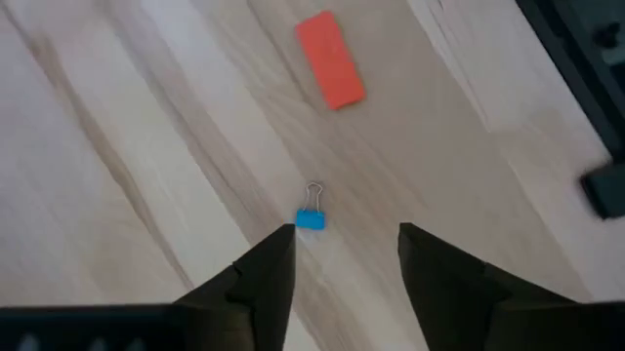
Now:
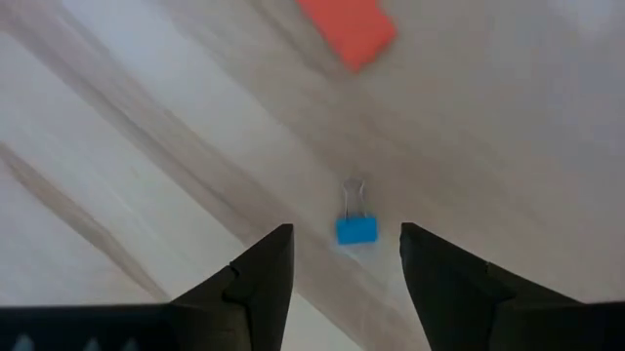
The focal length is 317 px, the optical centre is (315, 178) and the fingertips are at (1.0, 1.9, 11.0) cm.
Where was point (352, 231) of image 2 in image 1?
[307, 219]
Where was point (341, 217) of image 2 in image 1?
[301, 208]
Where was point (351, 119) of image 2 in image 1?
[324, 143]
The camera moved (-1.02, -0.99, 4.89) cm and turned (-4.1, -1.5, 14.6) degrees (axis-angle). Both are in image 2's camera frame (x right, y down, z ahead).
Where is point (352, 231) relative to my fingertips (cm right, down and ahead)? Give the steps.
Same point in image 1: (307, 219)
Lens distortion: small
With the camera's turn undone = (307, 219) rotated by (4.1, 1.5, -14.6) degrees = (323, 196)
Disparity in y = 196 − 231 = -35 px
Pixels from centre = 196 − 178 = 18 px
Depth = (focal length × move down − pixels from centre × move ahead) ÷ disparity = (317 × (-0.99) − 18 × 4.89) ÷ (-35) = (-313.83 − 88.02) ÷ (-35) = -401.85 ÷ (-35) = 11.5 cm
Right of the camera = (x − centre x) × depth ÷ focal length = (352 − 315) × 11.5 ÷ 317 = 1.3 cm
Down from the camera = (y − centre y) × depth ÷ focal length = (231 − 178) × 11.5 ÷ 317 = 1.9 cm
Offset = (right, down, depth) − fingertips = (1.3, 1.9, 11.5) − (1.0, 1.9, 11.0) = (0.3, 0.0, 0.5) cm
Would closing now pinch that exact spot? maybe
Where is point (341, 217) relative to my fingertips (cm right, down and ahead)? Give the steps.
Same point in image 1: (301, 208)
Lens distortion: small
With the camera's turn undone = (301, 208) rotated by (4.1, 1.5, -14.6) degrees = (314, 187)
Disparity in y = 187 − 217 = -30 px
Pixels from centre = 187 − 178 = 9 px
Depth = (focal length × move down − pixels from centre × move ahead) ÷ disparity = (317 × (-0.99) − 9 × 4.89) ÷ (-30) = (-313.83 − 44.01) ÷ (-30) = -357.84 ÷ (-30) = 11.9 cm
Right of the camera = (x − centre x) × depth ÷ focal length = (341 − 315) × 11.9 ÷ 317 = 1.0 cm
Down from the camera = (y − centre y) × depth ÷ focal length = (217 − 178) × 11.9 ÷ 317 = 1.5 cm
Offset = (right, down, depth) − fingertips = (1.0, 1.5, 11.9) − (1.0, 1.9, 11.0) = (0.0, -0.4, 0.9) cm
Would closing now pinch that exact spot? maybe
